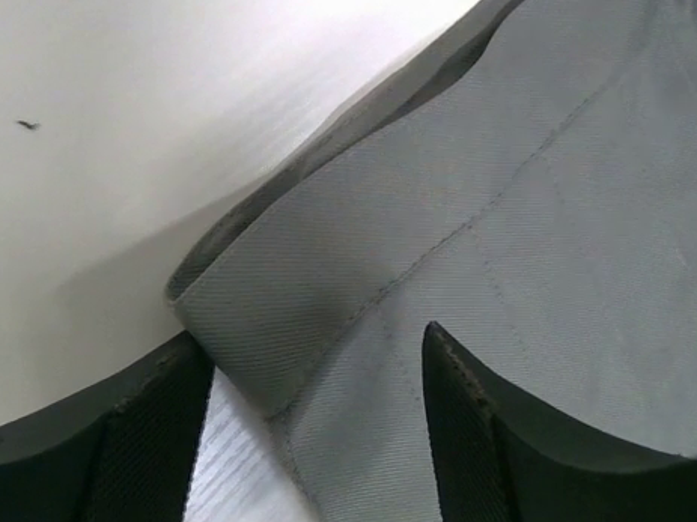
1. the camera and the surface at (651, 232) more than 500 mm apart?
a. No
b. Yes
a
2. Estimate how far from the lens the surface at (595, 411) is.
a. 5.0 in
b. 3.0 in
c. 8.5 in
c
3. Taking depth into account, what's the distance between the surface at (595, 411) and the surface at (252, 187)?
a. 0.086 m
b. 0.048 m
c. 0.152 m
c
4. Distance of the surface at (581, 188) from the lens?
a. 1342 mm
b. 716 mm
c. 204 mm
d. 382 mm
c
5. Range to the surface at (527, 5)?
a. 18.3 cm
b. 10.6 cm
a
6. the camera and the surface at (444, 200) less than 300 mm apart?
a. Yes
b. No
a
